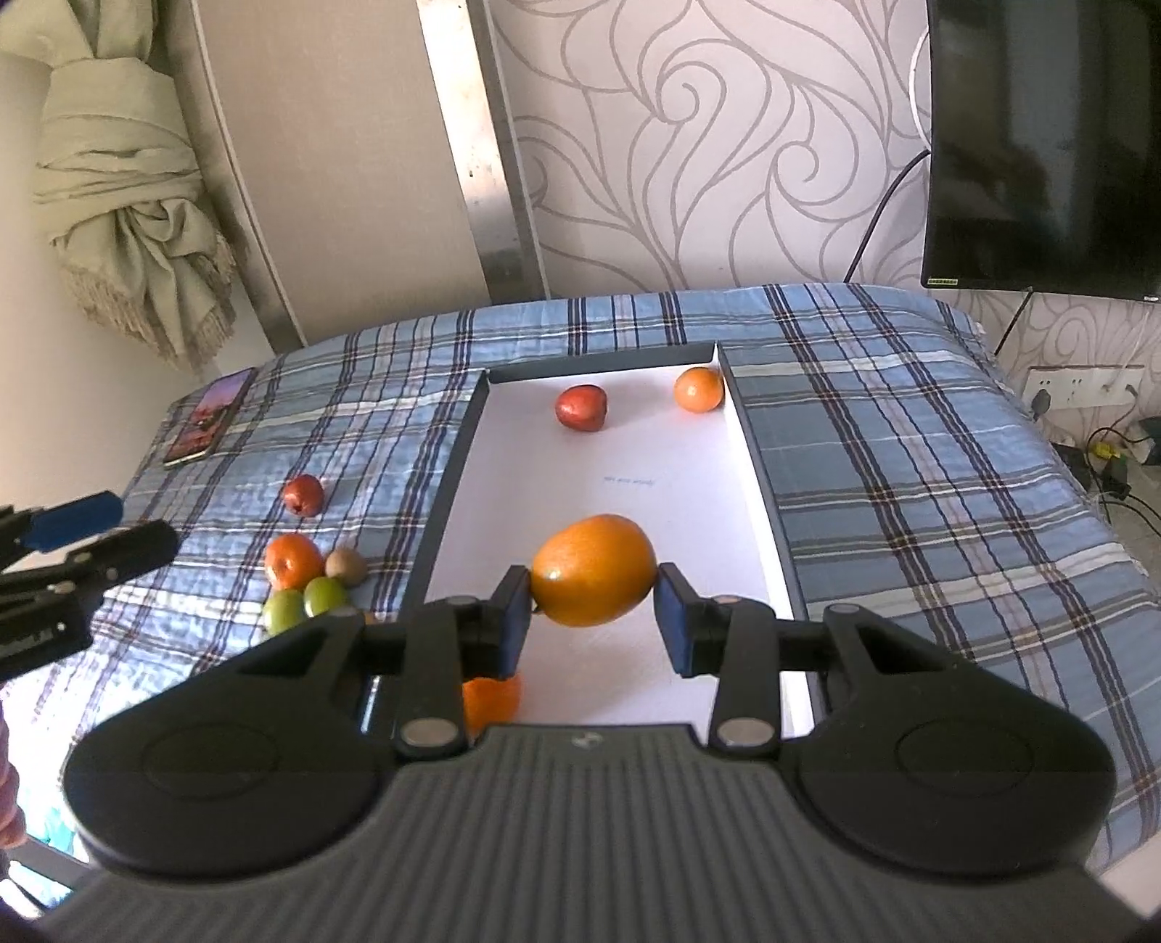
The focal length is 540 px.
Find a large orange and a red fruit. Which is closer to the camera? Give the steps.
Large orange: at (292, 555), depth ≈ 28.8 cm
Red fruit: at (582, 407), depth ≈ 35.6 cm
Compare the depths: 28.8 < 35.6
Answer: large orange
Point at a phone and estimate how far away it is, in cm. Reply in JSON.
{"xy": [207, 423], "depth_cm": 48.8}
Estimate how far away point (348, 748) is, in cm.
5.0
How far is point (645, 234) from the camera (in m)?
0.598
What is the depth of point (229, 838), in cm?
3.3
